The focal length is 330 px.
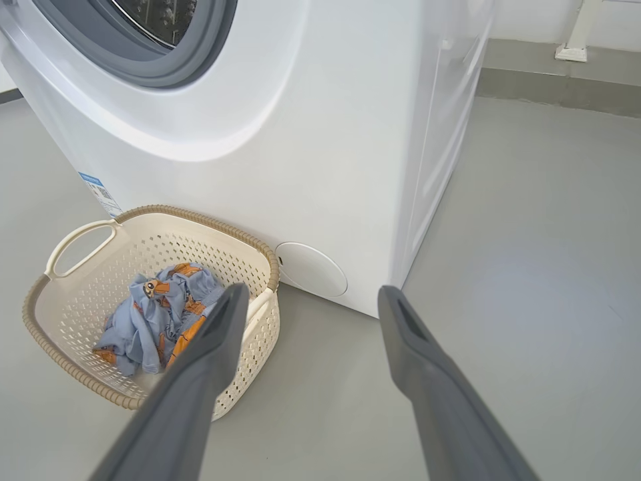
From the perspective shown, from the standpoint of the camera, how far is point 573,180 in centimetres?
62.9

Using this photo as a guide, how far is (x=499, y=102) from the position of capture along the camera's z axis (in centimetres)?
83.3

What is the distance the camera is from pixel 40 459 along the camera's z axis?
0.36 metres

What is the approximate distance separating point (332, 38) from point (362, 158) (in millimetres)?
89

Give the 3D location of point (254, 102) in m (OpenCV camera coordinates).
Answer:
(-0.059, -0.123, 0.290)

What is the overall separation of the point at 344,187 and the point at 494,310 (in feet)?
0.99

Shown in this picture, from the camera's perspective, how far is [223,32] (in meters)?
0.26

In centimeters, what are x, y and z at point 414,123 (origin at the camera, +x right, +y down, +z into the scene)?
(6.7, -8.4, 24.0)

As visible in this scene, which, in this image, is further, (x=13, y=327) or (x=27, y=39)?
(x=13, y=327)

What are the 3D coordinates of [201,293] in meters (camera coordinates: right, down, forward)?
(-0.169, 0.075, 0.462)

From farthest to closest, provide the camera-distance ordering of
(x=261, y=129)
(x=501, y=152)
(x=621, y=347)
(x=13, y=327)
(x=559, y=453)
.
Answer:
(x=501, y=152) → (x=13, y=327) → (x=621, y=347) → (x=559, y=453) → (x=261, y=129)

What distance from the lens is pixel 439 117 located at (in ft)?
1.06

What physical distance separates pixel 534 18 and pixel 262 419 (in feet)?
3.56

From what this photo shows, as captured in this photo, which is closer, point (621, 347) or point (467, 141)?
point (621, 347)

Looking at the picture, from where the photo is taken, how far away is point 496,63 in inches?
32.21

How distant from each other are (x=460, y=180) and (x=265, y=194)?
444 mm

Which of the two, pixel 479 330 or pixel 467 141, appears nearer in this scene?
pixel 479 330

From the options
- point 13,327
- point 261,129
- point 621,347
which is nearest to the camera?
point 261,129

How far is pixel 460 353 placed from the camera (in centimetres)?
42.1

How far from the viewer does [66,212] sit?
2.304ft

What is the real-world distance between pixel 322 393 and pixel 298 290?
0.504 ft

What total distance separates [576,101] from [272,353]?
0.87 metres

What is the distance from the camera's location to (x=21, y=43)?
1.234ft
